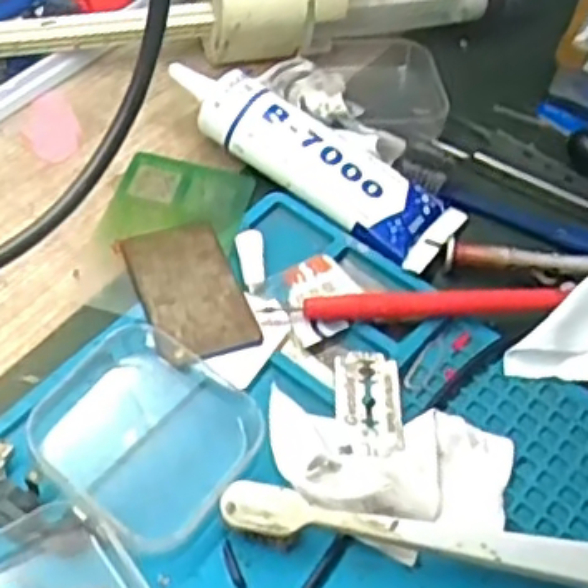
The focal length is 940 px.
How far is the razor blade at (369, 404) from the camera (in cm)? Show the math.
Edge pixels: (367, 351), (369, 455)
True size ~ 3.6 cm
Size in pixels = sqrt((369 - 367)**2 + (455 - 351)**2) = 104 px
Distance from the camera = focal length * true size / size in pixels = 940 * 3.6 / 104 = 32.5 cm
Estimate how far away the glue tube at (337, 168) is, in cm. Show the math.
Edge pixels: (169, 65), (450, 248)
True size ~ 13.8 cm
Size in pixels = sqrt((450 - 169)**2 + (248 - 65)**2) = 335 px
Distance from the camera = focal length * true size / size in pixels = 940 * 13.8 / 335 = 38.7 cm
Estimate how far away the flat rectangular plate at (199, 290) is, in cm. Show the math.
Edge pixels: (160, 230), (220, 355)
True size ~ 5.2 cm
Size in pixels = sqrt((220 - 160)**2 + (355 - 230)**2) = 139 px
Distance from the camera = focal length * true size / size in pixels = 940 * 5.2 / 139 = 35.2 cm
